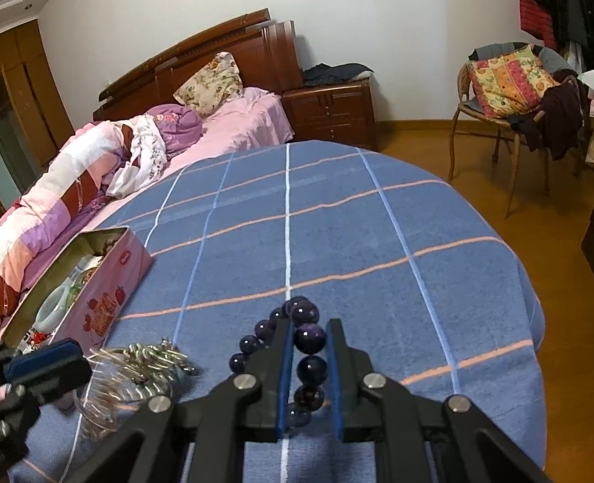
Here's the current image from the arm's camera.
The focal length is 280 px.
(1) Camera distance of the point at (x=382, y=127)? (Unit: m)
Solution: 1.84 m.
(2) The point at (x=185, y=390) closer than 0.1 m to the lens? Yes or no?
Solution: No.
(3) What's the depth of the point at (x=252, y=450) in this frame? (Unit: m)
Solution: 0.12 m.
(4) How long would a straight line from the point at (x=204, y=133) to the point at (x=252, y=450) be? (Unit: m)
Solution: 1.37 m.
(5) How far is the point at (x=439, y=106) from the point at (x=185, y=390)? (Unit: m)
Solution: 2.13 m.
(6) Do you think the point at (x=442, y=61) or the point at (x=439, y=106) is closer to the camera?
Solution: The point at (x=442, y=61).
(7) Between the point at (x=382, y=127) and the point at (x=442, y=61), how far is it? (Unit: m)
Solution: 0.69 m.
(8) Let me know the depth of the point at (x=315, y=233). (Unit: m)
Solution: 0.24 m.
